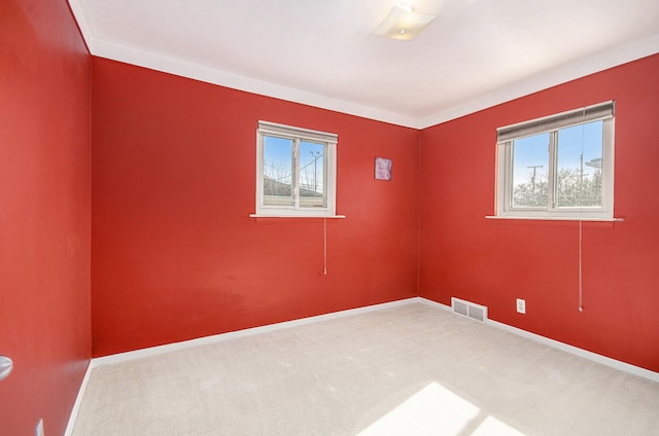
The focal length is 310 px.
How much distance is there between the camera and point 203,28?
2.13m

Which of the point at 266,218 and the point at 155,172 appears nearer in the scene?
the point at 155,172

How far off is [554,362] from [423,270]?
69.8 inches

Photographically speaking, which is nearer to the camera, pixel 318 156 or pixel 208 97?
pixel 208 97

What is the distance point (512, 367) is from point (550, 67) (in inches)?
99.3

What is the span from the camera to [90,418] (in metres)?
1.75

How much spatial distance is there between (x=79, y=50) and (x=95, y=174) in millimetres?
835

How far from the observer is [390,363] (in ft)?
7.97

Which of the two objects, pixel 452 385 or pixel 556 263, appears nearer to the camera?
pixel 452 385

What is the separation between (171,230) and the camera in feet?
8.46

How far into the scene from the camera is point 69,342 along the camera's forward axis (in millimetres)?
1705

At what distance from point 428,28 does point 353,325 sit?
9.03 ft

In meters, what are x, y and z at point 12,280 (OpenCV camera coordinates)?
(-1.09, 0.21, 1.05)

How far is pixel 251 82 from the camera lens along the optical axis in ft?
9.53

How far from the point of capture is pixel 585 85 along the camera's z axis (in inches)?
101

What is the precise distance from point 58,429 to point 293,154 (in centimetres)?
264

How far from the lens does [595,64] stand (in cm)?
247

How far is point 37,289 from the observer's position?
1271 millimetres

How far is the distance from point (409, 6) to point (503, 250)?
2477 millimetres

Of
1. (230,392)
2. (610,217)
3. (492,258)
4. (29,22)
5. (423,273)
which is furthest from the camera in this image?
(423,273)

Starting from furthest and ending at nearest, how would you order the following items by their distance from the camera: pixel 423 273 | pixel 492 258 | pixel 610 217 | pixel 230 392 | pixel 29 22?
pixel 423 273
pixel 492 258
pixel 610 217
pixel 230 392
pixel 29 22

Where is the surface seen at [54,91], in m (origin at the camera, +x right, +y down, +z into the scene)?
(-1.34, -0.62, 1.48)

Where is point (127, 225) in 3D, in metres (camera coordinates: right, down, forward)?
(-1.59, 0.06, 2.41)
